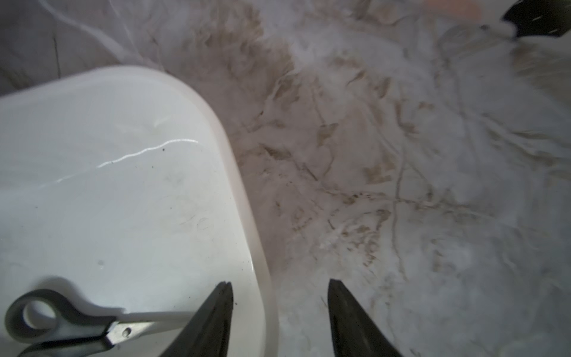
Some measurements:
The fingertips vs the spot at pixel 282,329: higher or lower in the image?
higher
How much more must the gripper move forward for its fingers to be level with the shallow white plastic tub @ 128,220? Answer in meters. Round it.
0.06
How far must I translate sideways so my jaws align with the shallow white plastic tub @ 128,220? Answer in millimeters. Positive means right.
-118
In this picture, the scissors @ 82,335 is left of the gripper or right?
left
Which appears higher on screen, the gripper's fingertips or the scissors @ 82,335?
the gripper's fingertips
